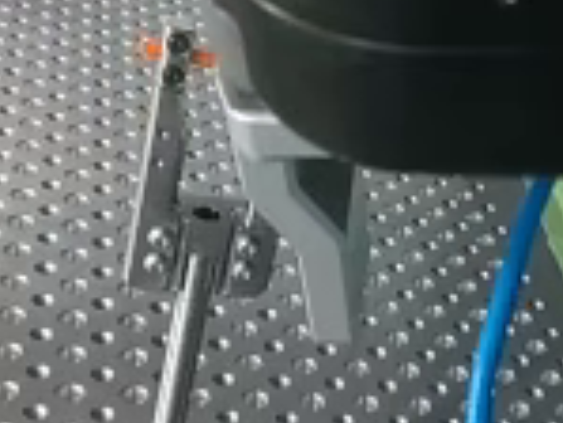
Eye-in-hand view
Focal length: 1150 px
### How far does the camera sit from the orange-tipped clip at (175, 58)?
24.0 cm

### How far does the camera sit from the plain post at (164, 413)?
29.2 cm

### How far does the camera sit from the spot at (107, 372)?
40.4 cm

